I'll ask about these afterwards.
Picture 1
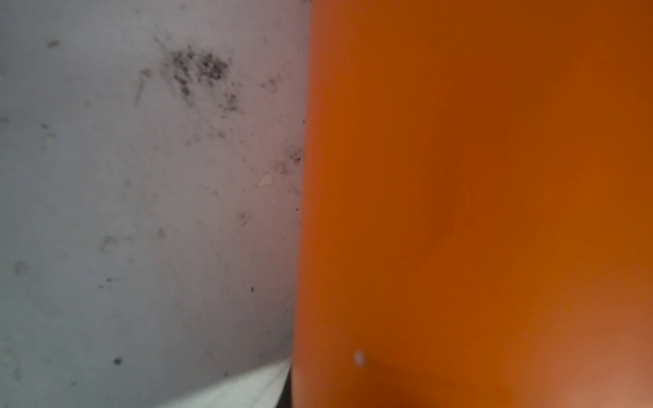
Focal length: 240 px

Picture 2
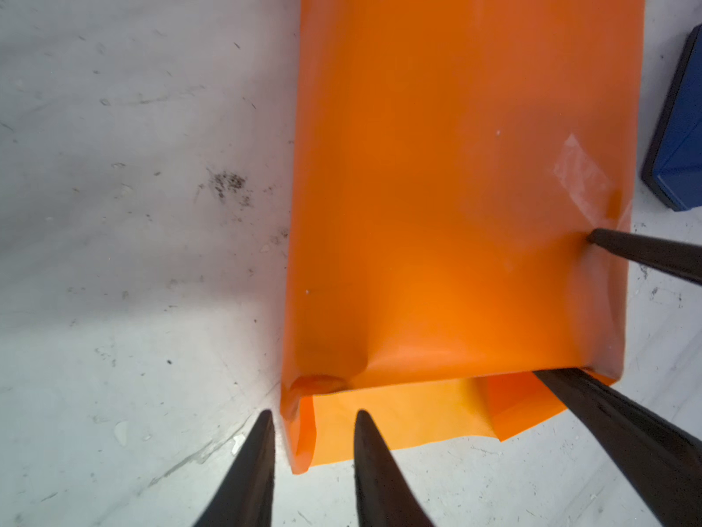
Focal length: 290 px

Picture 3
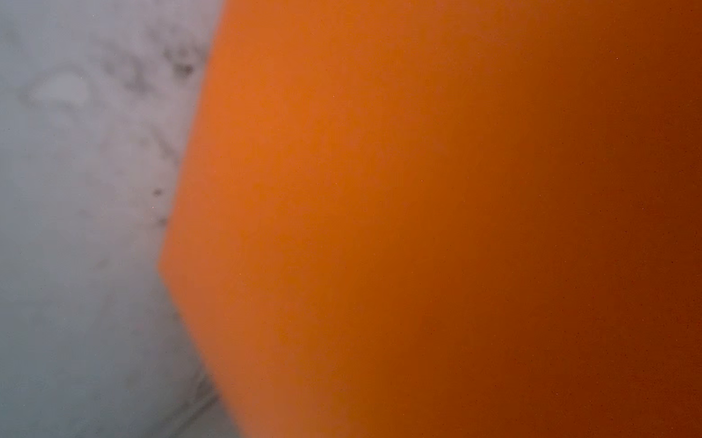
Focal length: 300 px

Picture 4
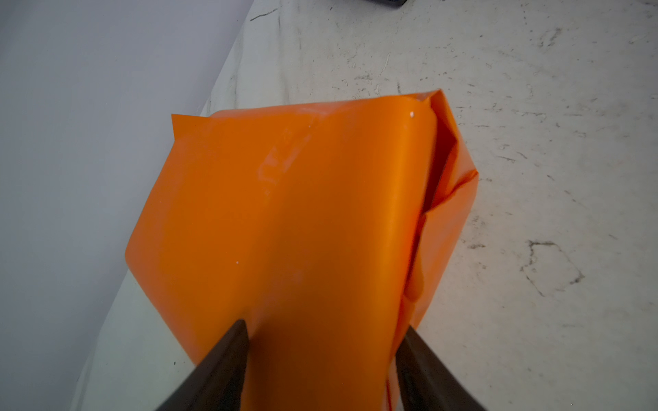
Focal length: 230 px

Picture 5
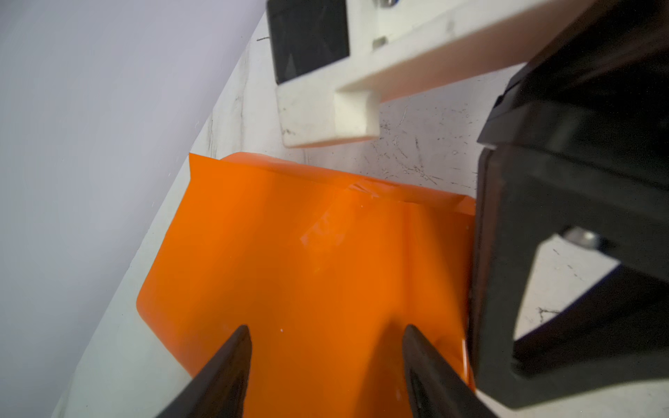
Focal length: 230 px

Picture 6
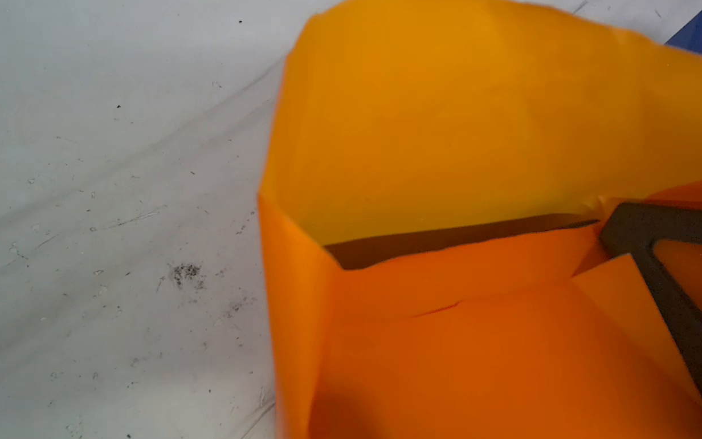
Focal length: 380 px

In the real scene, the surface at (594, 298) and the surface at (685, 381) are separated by 0.033 m, point to point.
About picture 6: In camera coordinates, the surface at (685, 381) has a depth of 0.112 m.
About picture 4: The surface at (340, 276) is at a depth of 0.078 m.
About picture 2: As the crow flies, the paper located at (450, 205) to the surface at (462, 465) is 0.193 m.
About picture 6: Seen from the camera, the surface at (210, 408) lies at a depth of 0.210 m.
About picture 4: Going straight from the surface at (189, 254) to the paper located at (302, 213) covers 0.083 m.
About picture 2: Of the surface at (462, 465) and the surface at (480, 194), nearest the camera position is the surface at (480, 194).
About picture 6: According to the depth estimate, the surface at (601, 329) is 0.128 m from the camera.
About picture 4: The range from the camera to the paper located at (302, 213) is 0.096 m.
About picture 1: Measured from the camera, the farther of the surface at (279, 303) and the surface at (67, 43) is the surface at (279, 303).
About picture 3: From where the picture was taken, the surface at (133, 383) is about 0.052 m away.
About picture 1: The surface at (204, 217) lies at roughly 0.077 m from the camera.
